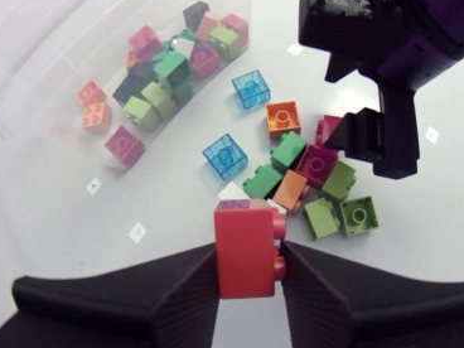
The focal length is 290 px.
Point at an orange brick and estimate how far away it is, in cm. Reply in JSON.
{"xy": [281, 111], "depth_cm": 28.0}
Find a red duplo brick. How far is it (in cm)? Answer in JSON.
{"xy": [247, 223], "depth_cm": 9.4}
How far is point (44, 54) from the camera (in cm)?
25.0
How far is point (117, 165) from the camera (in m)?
0.284
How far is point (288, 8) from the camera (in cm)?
35.9
